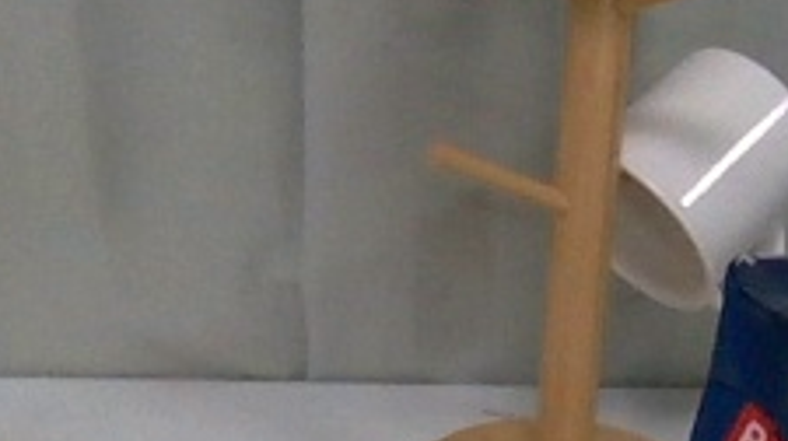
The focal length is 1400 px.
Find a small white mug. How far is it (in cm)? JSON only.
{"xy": [719, 145], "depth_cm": 47.3}
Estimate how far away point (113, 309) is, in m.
0.598
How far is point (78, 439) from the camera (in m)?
0.588
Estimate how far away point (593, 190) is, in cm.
45.6
